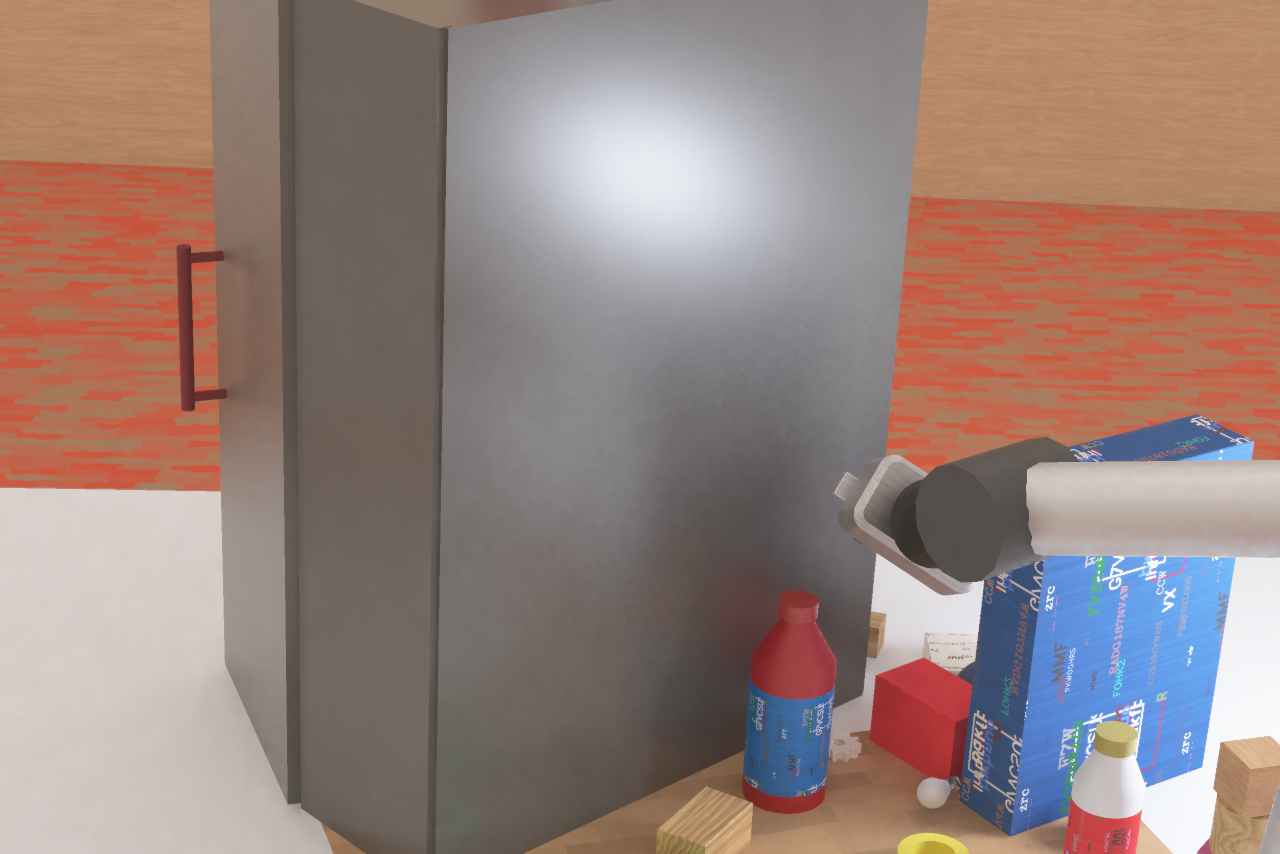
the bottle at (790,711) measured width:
0.06m
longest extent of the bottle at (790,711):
0.18m
